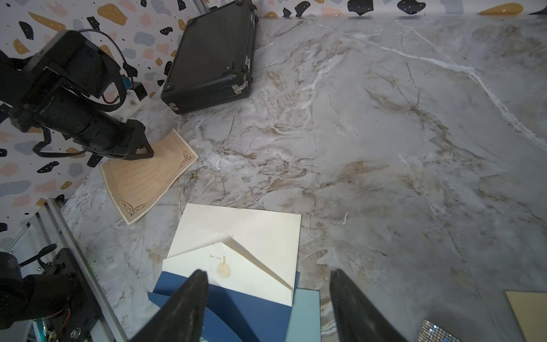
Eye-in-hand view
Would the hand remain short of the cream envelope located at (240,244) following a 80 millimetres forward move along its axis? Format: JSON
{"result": true}

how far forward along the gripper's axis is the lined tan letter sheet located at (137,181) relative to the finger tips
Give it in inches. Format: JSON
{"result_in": 11}

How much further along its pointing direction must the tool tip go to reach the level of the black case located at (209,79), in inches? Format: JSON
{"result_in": 15}

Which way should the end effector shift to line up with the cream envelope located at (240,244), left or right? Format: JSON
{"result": "left"}

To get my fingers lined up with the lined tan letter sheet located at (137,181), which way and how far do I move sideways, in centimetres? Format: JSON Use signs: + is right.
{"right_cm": -28}

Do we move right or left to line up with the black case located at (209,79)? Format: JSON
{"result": "left"}

